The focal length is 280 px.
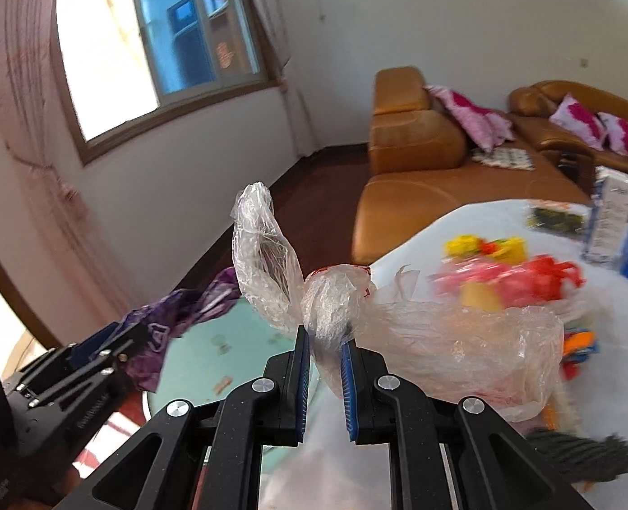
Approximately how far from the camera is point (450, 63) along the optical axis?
5.921 ft

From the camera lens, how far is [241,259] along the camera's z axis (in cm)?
14.2

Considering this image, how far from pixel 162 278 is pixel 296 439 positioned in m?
1.366

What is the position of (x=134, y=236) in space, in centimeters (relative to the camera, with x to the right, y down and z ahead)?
(-80.1, -8.9, 105.5)

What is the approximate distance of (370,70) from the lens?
2.079m

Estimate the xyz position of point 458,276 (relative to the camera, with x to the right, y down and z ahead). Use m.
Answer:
(0.140, 0.020, 0.245)

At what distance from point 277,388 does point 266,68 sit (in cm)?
257.5

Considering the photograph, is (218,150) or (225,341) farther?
(218,150)

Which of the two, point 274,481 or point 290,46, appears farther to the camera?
point 290,46

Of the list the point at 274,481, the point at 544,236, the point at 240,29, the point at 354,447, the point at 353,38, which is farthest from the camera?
the point at 353,38

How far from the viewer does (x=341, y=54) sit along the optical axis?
80.56 inches

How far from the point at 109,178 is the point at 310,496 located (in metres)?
1.244

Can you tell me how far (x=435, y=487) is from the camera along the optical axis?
0.123 feet

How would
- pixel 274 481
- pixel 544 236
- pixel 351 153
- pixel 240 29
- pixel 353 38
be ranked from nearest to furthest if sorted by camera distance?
pixel 274 481, pixel 544 236, pixel 240 29, pixel 353 38, pixel 351 153

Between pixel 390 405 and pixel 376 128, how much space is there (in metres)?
1.263

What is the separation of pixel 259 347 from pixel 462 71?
266.1 centimetres

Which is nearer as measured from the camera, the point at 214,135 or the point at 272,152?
the point at 214,135

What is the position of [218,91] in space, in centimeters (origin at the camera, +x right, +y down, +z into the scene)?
(-63.7, -108.4, 153.6)

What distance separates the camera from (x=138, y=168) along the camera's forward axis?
104.4 centimetres

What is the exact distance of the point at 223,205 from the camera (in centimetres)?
163.4

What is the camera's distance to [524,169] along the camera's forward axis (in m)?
0.956

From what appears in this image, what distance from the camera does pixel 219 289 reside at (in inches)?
8.29

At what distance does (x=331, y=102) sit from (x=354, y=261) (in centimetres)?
204.8
